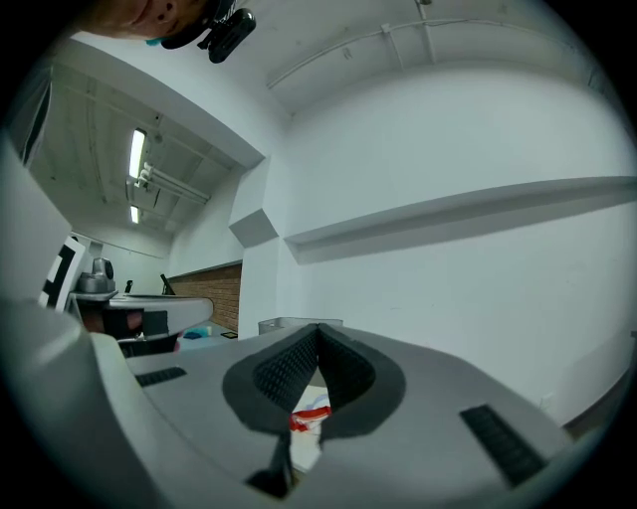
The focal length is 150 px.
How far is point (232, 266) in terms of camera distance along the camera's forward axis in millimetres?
1466

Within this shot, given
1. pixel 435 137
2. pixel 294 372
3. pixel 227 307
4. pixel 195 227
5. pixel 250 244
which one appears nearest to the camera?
pixel 294 372

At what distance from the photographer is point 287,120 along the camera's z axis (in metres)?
1.27

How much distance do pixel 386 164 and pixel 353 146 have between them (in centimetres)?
27.8

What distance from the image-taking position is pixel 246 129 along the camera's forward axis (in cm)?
83.1

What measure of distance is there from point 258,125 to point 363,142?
846 mm

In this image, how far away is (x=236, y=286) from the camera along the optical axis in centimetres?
135.2

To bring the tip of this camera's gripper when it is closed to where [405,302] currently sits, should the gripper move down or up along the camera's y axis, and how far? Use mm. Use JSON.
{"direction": "down", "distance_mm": 174}

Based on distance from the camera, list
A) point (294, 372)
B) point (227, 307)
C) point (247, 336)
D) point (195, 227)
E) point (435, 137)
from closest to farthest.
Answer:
1. point (294, 372)
2. point (435, 137)
3. point (247, 336)
4. point (227, 307)
5. point (195, 227)

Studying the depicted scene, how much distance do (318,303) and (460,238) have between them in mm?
824

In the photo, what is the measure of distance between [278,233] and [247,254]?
0.34m

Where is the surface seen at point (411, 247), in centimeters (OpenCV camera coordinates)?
(44.6, -3.5, 67.2)

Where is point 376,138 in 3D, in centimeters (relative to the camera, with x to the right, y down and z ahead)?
(32.9, -67.6, 72.3)

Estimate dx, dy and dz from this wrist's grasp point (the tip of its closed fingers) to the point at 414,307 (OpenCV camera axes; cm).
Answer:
(43.8, 19.2, 49.7)

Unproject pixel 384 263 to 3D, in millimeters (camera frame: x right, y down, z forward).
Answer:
(323, 49, 722)

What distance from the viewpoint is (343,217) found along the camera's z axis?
72.0 centimetres

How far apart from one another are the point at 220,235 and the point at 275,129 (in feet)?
4.09

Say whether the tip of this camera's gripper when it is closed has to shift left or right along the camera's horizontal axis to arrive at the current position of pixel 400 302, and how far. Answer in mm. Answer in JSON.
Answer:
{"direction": "right", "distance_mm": 384}

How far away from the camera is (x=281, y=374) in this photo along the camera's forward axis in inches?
2.70

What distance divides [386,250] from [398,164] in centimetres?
43.4

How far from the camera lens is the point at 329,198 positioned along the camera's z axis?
2.598 ft

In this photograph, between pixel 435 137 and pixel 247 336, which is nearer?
pixel 435 137

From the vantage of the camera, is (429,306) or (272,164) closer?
(429,306)

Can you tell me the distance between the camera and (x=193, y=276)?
6.962ft

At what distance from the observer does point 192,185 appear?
2155 millimetres

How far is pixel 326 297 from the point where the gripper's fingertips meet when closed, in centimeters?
76.4

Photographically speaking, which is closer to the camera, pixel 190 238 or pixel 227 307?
pixel 227 307
